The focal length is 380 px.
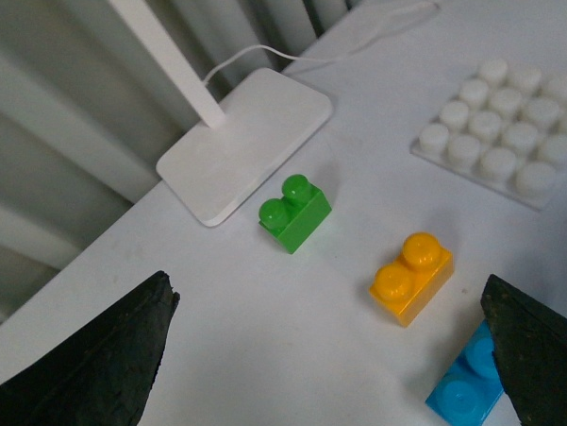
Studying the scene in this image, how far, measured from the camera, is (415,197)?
35.9cm

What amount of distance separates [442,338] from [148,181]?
0.450m

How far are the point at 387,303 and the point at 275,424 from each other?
13.8cm

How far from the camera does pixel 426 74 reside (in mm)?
437

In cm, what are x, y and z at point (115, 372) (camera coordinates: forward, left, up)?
(7.3, 3.3, -3.1)

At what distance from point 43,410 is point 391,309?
25.2 centimetres

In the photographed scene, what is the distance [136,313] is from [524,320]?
3.30 inches

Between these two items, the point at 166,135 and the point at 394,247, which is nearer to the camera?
the point at 394,247

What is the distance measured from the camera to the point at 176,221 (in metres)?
0.481

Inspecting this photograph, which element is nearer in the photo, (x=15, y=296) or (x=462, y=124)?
(x=462, y=124)

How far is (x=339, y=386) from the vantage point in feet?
0.982

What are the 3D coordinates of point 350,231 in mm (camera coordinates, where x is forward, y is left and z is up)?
(368, -65, -18)

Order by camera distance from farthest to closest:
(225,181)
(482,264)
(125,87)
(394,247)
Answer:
(125,87)
(225,181)
(394,247)
(482,264)

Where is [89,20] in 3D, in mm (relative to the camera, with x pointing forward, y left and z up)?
(441, 228, 226)

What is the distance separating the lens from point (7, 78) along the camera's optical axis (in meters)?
0.404

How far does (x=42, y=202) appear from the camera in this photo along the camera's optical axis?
20.31 inches

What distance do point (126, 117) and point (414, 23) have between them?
1.335 ft

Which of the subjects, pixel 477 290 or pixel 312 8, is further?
pixel 312 8

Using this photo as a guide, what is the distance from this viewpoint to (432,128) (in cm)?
37.0

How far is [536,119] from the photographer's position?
1.097ft

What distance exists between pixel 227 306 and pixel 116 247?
209 millimetres

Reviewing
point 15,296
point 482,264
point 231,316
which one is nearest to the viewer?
point 482,264

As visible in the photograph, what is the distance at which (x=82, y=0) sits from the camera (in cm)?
42.4
